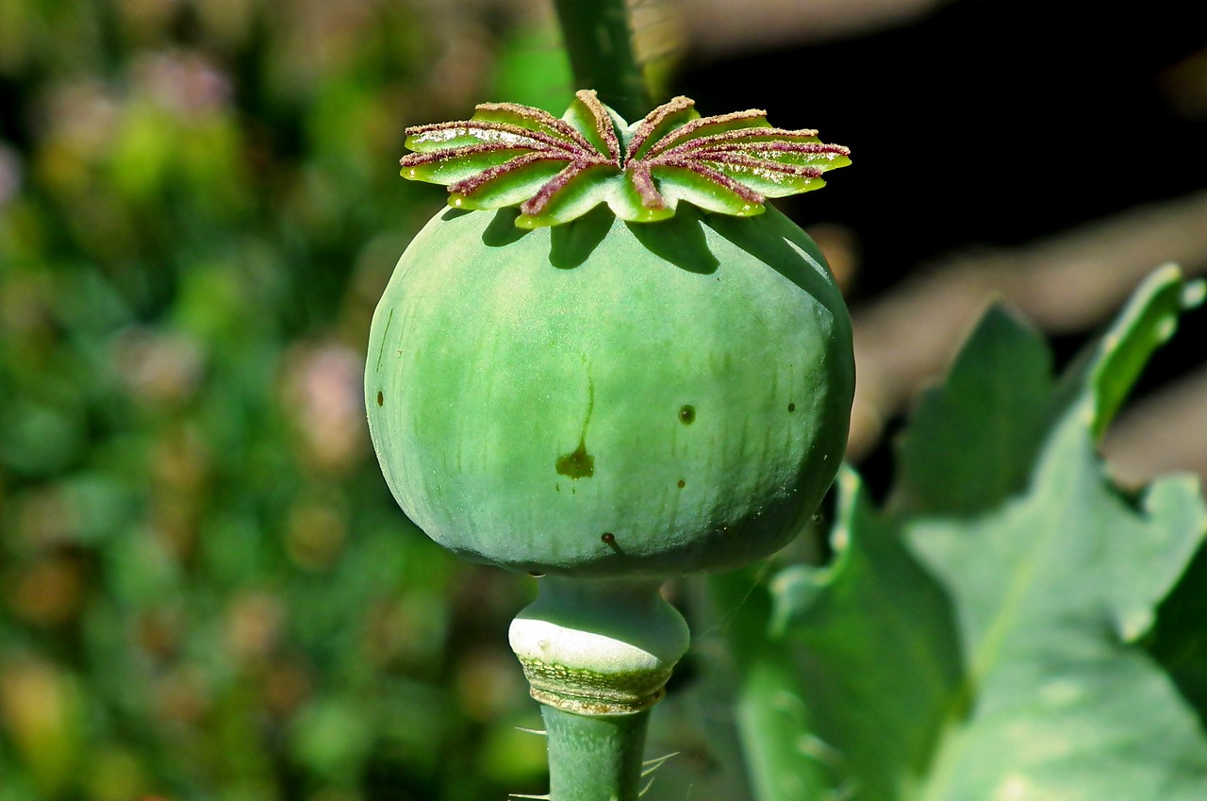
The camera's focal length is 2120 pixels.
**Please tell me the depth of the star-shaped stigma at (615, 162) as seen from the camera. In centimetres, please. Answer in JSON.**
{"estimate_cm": 18.5}

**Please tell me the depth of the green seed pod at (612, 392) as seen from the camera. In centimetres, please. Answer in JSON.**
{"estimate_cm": 17.8}

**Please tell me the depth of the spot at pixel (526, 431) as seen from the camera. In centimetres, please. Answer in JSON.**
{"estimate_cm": 18.1}

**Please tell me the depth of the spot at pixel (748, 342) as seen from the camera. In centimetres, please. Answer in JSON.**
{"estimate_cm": 18.2}

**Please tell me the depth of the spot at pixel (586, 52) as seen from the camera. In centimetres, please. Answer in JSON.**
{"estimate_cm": 21.3}

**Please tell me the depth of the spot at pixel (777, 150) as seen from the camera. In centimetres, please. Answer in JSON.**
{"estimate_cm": 18.6}

